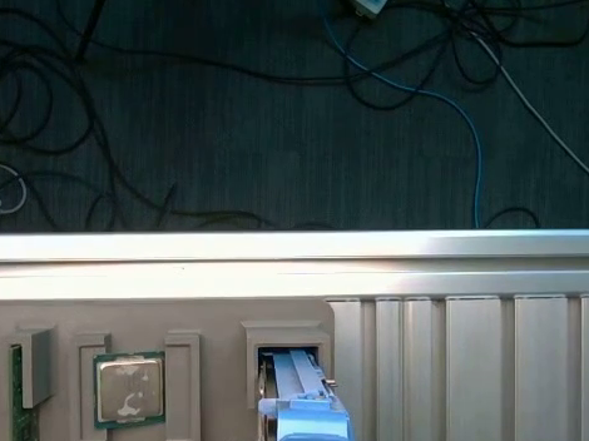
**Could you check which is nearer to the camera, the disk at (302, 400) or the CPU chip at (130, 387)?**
disk

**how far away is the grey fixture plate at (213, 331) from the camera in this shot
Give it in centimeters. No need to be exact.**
26

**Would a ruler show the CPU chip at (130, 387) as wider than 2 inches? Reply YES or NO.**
NO.

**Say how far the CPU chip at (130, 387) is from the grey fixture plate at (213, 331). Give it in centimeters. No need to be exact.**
5

